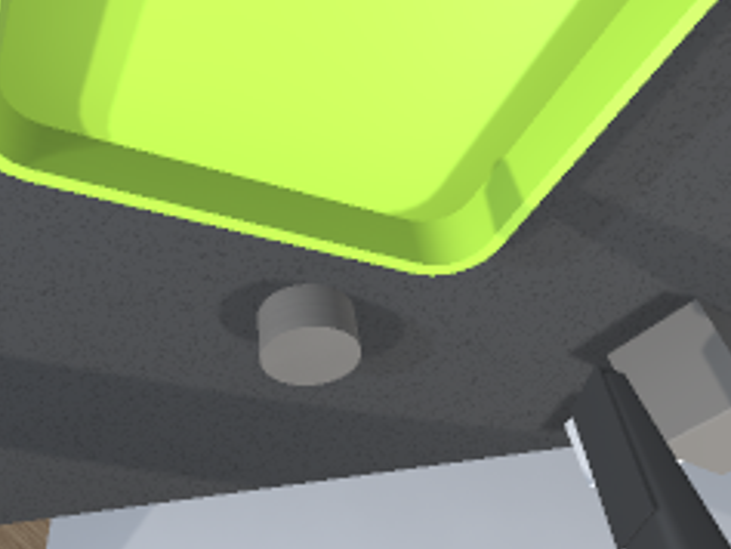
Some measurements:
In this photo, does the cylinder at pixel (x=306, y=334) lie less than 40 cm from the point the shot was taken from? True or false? true
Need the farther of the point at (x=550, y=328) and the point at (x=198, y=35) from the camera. the point at (x=550, y=328)
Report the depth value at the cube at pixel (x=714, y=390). around 36.0 cm
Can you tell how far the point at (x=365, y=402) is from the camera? around 41.4 cm
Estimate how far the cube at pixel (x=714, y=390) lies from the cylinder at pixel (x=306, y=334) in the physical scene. around 18.3 cm
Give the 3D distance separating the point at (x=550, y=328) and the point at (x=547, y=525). around 30.8 cm
